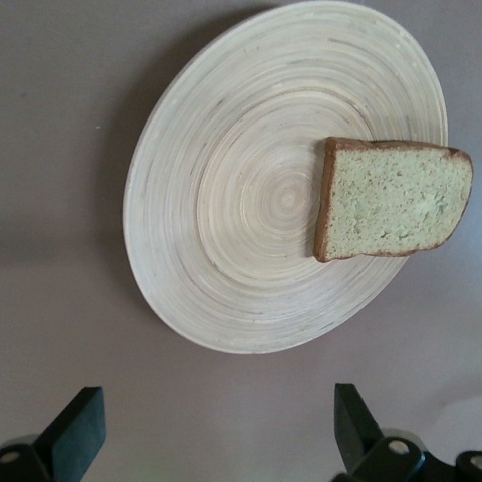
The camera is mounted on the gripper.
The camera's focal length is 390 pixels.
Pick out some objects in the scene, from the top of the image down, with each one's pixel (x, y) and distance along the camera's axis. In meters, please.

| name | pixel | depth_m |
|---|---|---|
| round wooden plate | [222, 191] | 0.316 |
| bread slice | [386, 198] | 0.355 |

